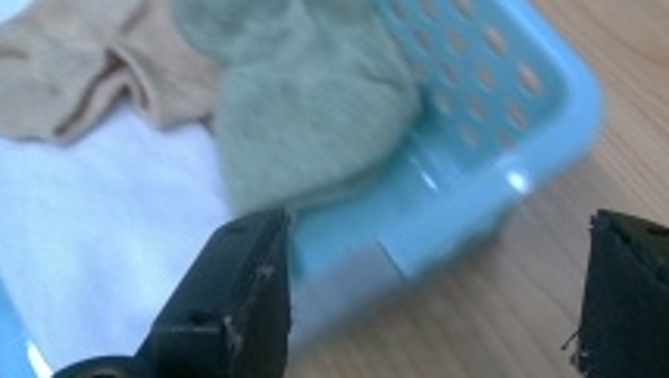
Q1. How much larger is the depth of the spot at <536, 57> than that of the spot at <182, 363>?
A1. by 95mm

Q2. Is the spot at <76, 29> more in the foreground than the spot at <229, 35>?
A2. nope

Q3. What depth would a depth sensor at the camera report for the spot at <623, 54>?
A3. Somewhere near 261mm.

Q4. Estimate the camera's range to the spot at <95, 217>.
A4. I'd say 216mm.

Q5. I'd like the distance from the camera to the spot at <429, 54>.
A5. It's 222mm away.

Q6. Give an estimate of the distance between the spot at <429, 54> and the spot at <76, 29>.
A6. I'd say 134mm.

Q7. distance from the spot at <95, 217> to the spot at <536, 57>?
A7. Looks like 140mm.

